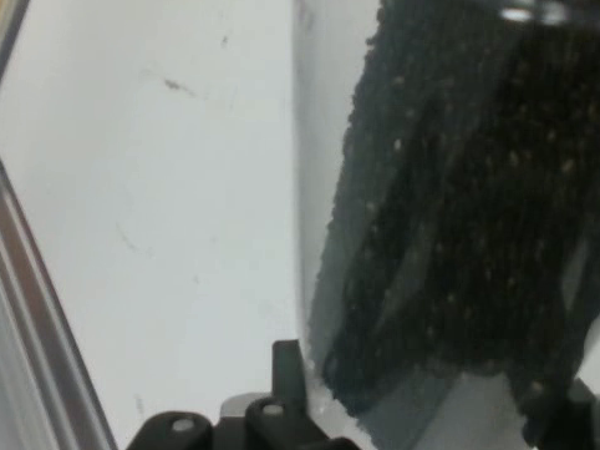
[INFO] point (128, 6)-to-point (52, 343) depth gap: 107 mm
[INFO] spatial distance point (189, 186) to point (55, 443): 257 mm
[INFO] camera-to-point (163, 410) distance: 488 mm
